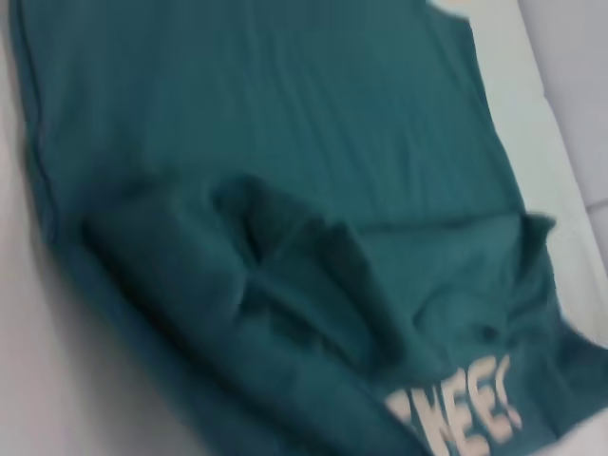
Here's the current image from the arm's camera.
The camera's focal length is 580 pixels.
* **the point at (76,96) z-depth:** 8.9 in
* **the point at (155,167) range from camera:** 9.6 in
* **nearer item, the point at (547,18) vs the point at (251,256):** the point at (251,256)
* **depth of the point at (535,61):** 36.3 in
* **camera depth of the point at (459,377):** 15.3 in
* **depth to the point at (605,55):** 33.8 in
